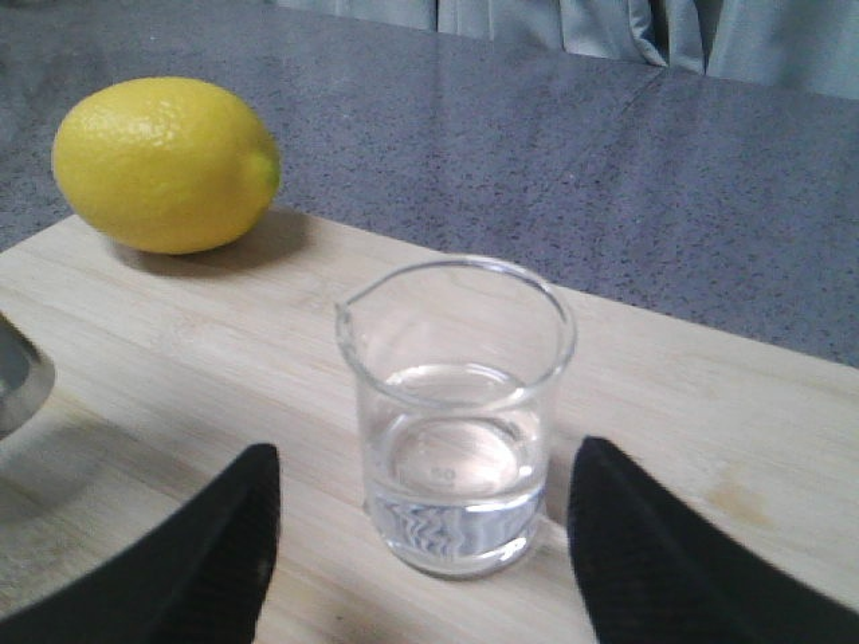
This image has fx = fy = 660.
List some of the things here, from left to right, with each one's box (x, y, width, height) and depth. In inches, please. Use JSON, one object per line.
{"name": "shiny metal object", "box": [0, 313, 55, 126], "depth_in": 6.4}
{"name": "yellow lemon", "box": [52, 76, 229, 178], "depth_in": 8.8}

